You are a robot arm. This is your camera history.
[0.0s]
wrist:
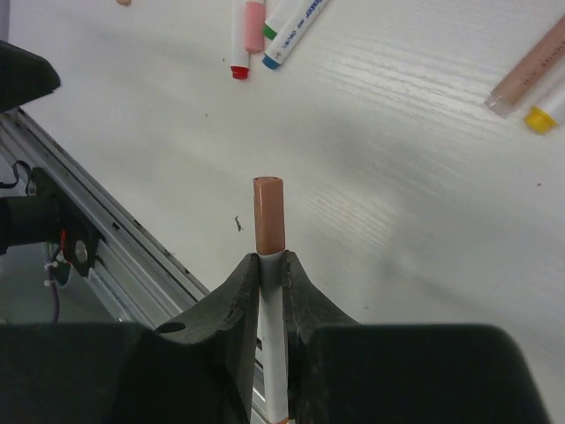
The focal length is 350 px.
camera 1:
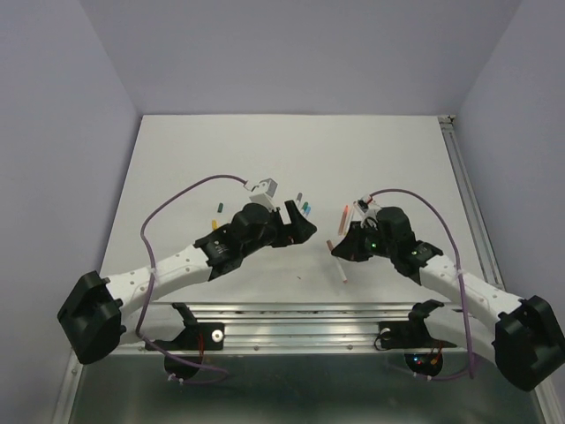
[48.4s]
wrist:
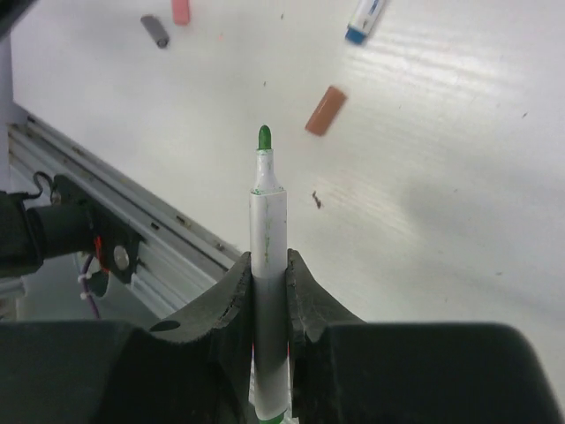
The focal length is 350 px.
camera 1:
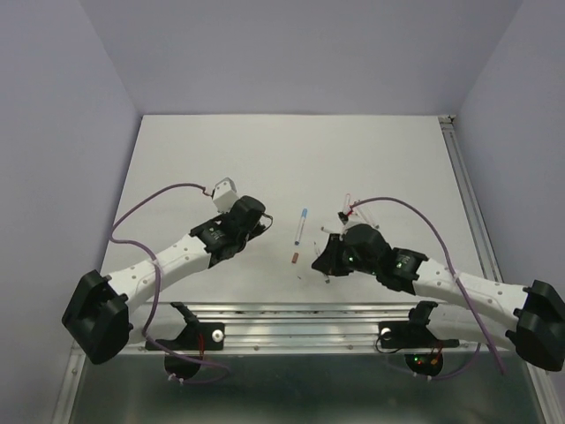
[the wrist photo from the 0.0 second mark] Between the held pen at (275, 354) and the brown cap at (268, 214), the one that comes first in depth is the held pen.
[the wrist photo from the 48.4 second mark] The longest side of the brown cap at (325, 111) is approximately 1.2 inches.
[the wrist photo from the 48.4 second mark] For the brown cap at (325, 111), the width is 0.5 inches.
